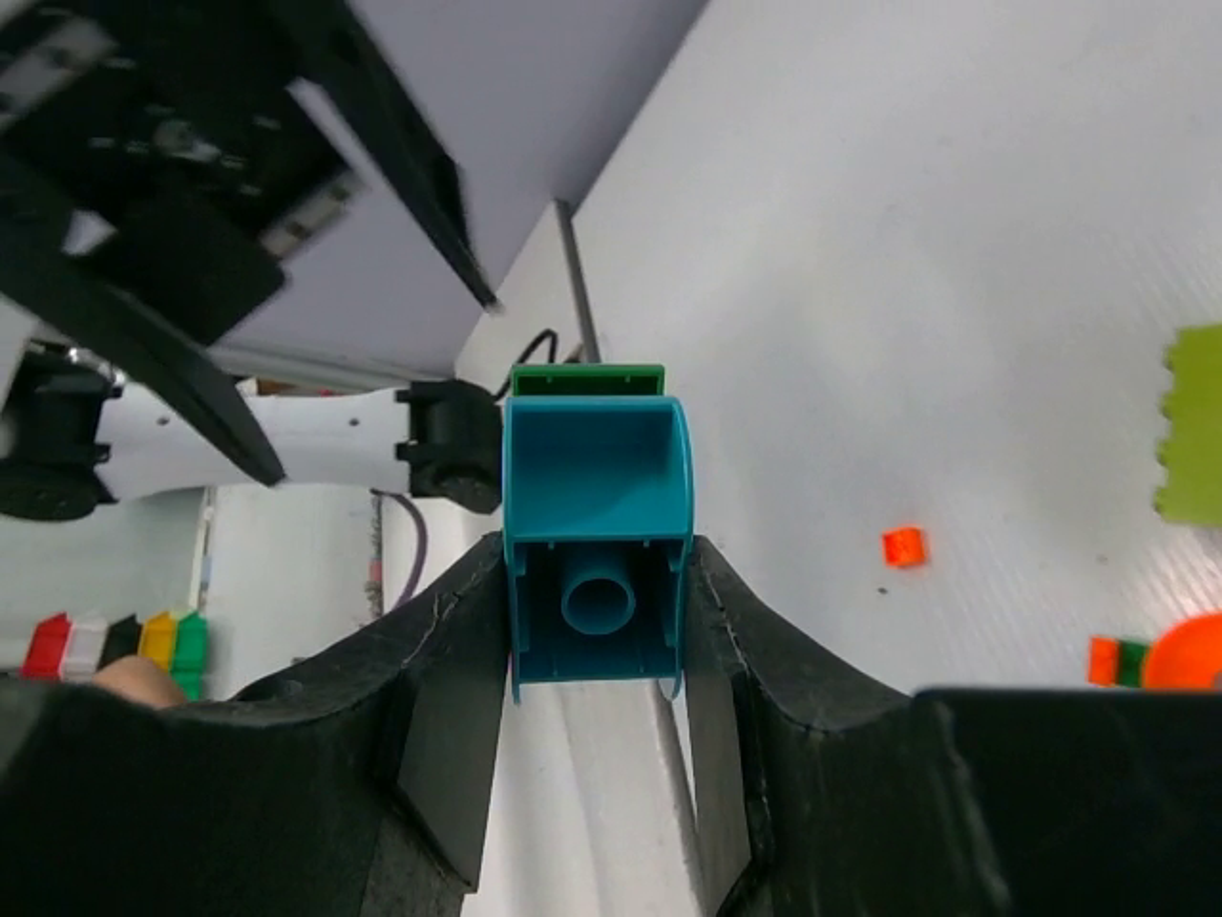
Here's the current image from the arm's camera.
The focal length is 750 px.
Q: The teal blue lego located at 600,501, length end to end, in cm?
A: The overall length of the teal blue lego located at 600,501 works out to 5.5 centimeters.
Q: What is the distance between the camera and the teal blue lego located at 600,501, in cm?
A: Measured from the camera, the teal blue lego located at 600,501 is 13.8 centimeters away.
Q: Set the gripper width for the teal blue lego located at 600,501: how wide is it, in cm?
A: The real width of the teal blue lego located at 600,501 is roughly 3.3 centimeters.
